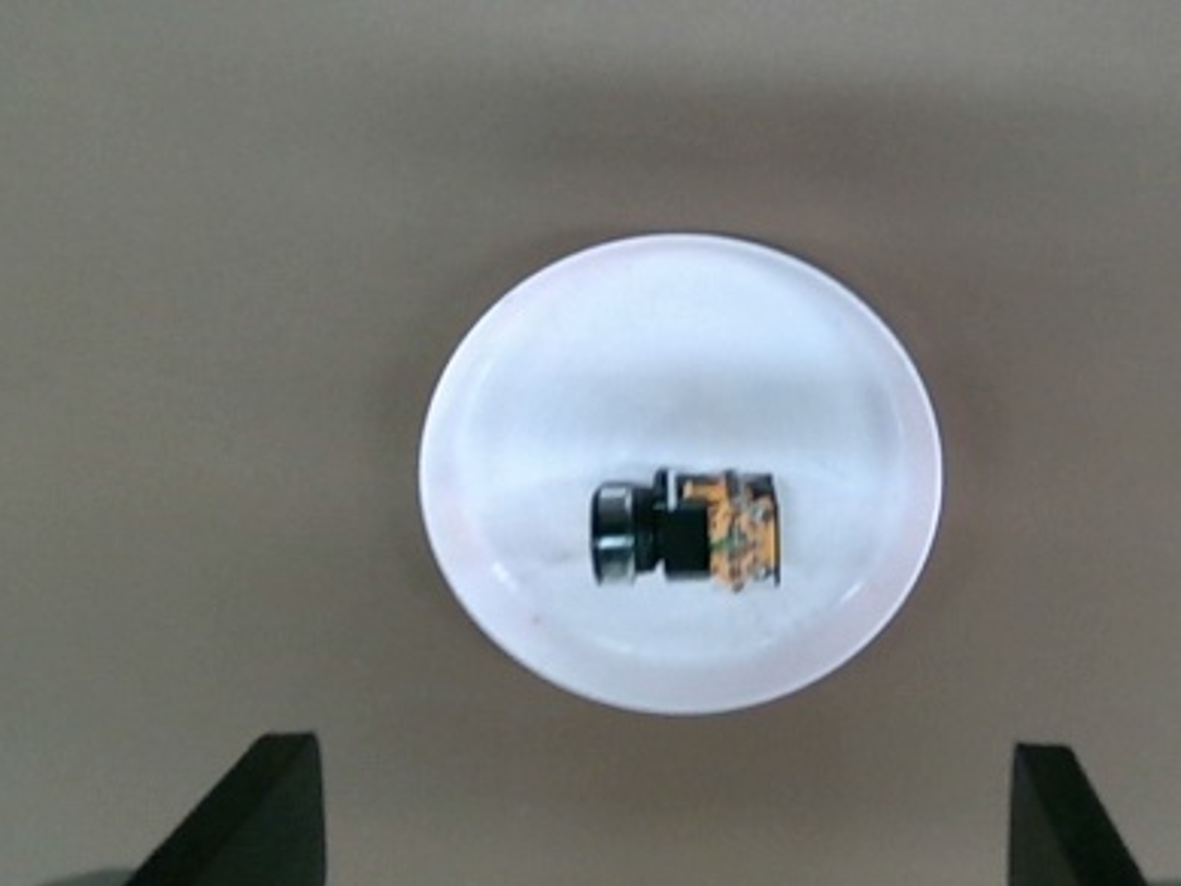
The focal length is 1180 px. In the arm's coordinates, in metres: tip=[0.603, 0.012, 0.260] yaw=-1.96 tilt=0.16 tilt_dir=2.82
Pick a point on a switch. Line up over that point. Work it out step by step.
Switch: at (690, 532)
Where the gripper would land: (707, 310)
Error right in the picture ≈ -0.007 m
Error up in the picture ≈ -0.073 m
Picture right, in the arm's axes = (cos(yaw), sin(yaw)) = (cos(-1.96), sin(-1.96)) = (-0.379, -0.925)
Picture up, in the arm's axes = (-sin(yaw), cos(yaw)) = (0.925, -0.379)
Move = error right × picture right + error up × picture up = -0.007 × (-0.379, -0.925) + (-0.073) × (0.925, -0.379) = (-0.065, 0.034) m
New position = tip + move = (0.603, 0.012) + (-0.065, 0.034) = (0.538, 0.046) m
Distance to move = √((-0.065)² + 0.034²) = 0.073 m
Already lined up (within 0.02 m)? 0.073 ≥ 0.02, so no
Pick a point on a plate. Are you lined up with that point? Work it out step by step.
Plate: at (678, 295)
Where the gripper would land: (707, 310)
Error right in the picture ≈ -0.010 m
Error up in the picture ≈ 0.006 m
Picture right, in the arm's axes = (cos(yaw), sin(yaw)) = (cos(-1.96), sin(-1.96)) = (-0.379, -0.925)
Picture up, in the arm's axes = (-sin(yaw), cos(yaw)) = (0.925, -0.379)
Move = error right × picture right + error up × picture up = -0.010 × (-0.379, -0.925) + 0.006 × (0.925, -0.379) = (0.009, 0.007) m
New position = tip + move = (0.603, 0.012) + (0.009, 0.007) = (0.612, 0.019) m
Distance to move = √(0.009² + 0.007²) = 0.011 m
Lined up (within 0.02 m)? 0.011 < 0.02, so yes
